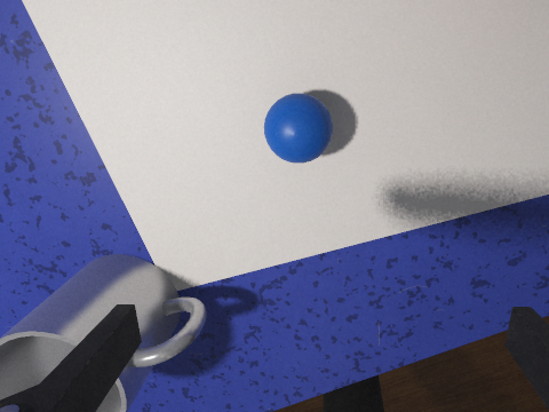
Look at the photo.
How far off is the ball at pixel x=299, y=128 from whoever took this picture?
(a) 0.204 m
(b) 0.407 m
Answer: a
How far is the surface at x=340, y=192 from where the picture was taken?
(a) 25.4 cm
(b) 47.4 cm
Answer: a
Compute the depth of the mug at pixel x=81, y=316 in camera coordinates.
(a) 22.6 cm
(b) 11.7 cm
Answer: a
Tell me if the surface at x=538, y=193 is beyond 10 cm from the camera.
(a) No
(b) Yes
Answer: b
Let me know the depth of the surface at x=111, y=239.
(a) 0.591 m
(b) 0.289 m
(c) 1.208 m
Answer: b
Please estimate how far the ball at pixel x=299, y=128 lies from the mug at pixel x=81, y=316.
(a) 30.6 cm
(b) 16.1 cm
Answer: b
